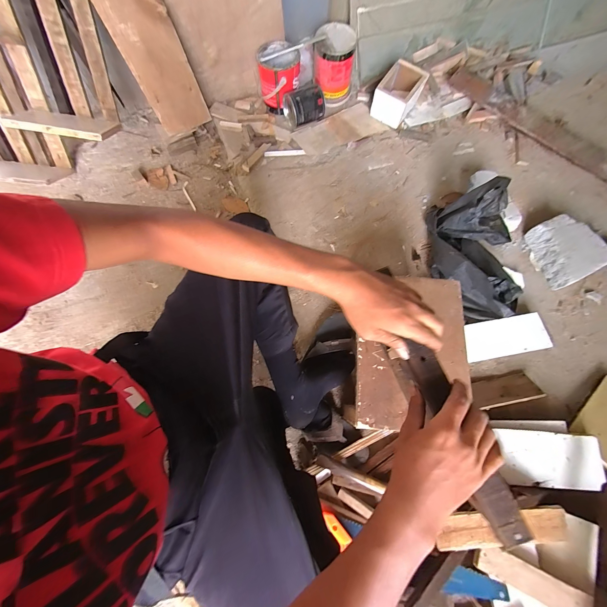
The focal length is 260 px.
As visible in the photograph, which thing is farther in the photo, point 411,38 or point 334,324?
point 411,38

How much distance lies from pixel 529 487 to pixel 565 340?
1.435 ft

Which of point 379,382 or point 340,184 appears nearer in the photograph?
point 379,382

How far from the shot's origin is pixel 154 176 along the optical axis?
3.164ft

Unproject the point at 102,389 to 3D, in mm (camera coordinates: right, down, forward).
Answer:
(-228, 97, 294)

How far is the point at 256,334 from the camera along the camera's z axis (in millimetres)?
576

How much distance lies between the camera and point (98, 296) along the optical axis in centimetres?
82.4

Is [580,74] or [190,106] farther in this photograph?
[580,74]

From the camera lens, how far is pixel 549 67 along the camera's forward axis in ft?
3.557

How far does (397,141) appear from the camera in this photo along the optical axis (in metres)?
0.985

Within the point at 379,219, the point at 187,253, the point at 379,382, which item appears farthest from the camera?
the point at 379,219

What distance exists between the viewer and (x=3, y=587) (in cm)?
16.0

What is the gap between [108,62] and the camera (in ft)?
2.932

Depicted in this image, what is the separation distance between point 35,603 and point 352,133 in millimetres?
1222

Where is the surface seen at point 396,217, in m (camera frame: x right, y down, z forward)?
(0.316, -0.294, 0.884)

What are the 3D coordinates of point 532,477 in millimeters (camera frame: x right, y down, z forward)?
(533, 404, 604)

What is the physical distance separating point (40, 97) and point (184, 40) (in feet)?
1.648

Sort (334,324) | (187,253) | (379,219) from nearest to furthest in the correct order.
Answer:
(187,253) → (334,324) → (379,219)

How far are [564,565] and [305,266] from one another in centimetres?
80.8

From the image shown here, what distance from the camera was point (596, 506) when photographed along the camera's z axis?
22.51 inches

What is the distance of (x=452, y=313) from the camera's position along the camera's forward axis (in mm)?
562

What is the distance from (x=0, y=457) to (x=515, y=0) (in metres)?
1.902

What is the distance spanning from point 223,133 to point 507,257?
111.3 cm
